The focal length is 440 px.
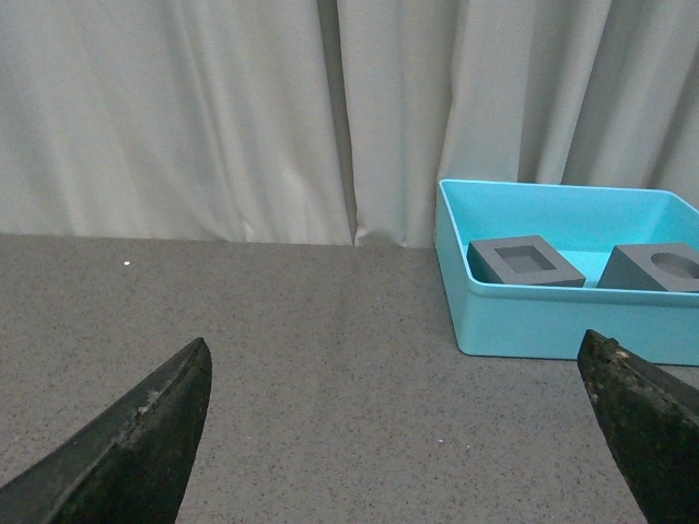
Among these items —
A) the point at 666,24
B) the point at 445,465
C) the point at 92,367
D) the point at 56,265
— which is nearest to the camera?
the point at 445,465

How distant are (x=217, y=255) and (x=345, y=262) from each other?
0.601ft

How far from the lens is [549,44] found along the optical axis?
522mm

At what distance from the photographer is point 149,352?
0.458 meters

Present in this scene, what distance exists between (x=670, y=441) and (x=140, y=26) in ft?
1.981

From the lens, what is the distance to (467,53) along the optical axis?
0.497m

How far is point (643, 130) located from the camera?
1.890ft

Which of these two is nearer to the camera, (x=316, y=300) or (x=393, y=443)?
(x=393, y=443)

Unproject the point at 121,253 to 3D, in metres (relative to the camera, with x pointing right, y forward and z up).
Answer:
(-0.324, 0.618, 0.012)

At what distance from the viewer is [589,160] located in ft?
1.994

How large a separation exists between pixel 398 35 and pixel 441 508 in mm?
478

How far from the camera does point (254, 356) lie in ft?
1.504

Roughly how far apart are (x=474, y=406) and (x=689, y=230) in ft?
1.308

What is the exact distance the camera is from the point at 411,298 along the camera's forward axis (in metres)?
0.550

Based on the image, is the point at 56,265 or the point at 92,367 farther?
the point at 56,265

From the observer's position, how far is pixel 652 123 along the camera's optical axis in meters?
0.574

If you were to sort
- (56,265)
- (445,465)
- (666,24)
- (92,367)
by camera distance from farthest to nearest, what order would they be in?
(56,265)
(666,24)
(92,367)
(445,465)

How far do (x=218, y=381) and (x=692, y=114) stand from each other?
677mm

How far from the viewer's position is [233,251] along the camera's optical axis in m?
0.633

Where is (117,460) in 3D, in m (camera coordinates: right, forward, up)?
(-0.035, 0.064, -0.030)

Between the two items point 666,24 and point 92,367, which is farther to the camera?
point 666,24

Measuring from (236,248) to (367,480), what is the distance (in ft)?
1.294

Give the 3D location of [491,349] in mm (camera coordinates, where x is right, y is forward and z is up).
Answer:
(149, 455, -92)
